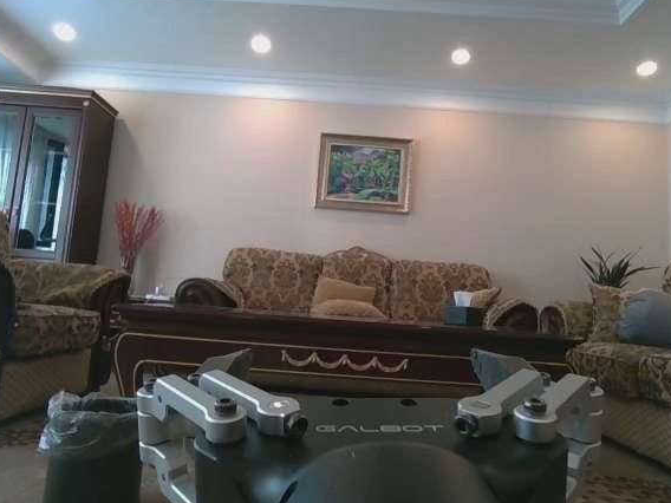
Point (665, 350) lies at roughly 193.7 centimeters from the camera.
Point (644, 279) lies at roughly 373.0 centimeters from the camera.
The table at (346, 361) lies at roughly 164.1 centimeters from the camera.
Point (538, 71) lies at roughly 362.6 centimeters from the camera.
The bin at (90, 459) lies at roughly 105.9 centimeters from the camera.
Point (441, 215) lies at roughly 384.5 centimeters from the camera.
